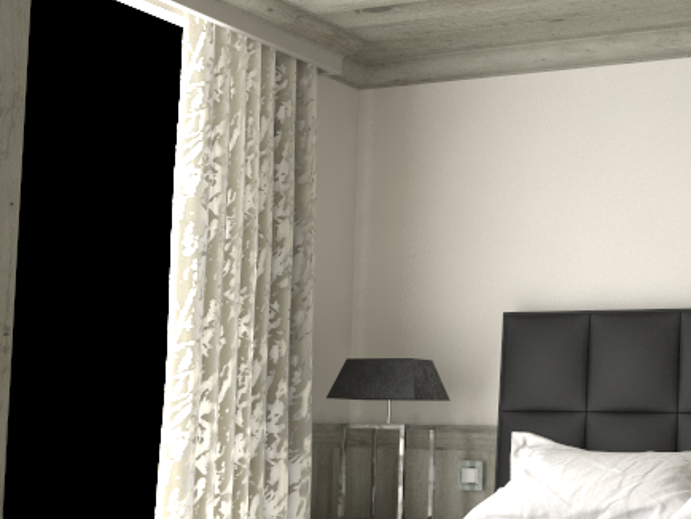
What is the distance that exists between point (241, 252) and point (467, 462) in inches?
53.8

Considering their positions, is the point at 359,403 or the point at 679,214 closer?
the point at 679,214

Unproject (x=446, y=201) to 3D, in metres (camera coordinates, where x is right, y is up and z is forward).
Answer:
(0.46, 0.26, 6.25)

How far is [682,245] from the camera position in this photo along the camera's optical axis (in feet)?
18.4

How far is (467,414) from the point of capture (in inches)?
239

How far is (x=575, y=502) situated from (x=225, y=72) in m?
2.13

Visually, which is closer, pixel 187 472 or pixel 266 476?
pixel 187 472

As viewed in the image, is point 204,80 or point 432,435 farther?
point 432,435

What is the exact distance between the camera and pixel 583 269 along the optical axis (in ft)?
19.2

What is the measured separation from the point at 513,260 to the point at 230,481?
155cm

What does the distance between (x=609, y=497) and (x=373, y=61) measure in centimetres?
244

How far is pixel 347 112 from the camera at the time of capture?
6496 millimetres

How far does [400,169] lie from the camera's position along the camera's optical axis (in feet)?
21.0

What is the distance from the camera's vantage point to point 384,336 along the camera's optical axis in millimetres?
6347

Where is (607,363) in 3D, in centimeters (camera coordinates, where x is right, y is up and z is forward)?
(106, -43, 559)

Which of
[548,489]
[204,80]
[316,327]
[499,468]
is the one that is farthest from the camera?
[316,327]

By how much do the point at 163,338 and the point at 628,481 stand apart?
188cm

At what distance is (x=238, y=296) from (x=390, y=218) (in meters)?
1.11

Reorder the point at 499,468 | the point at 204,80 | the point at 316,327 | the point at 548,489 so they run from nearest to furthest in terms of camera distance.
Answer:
the point at 548,489, the point at 204,80, the point at 499,468, the point at 316,327

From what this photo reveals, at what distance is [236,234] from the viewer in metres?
5.56

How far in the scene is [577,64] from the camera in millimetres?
5948

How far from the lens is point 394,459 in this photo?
20.5 ft

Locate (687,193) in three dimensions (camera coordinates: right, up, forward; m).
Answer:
(1.41, 0.28, 5.63)
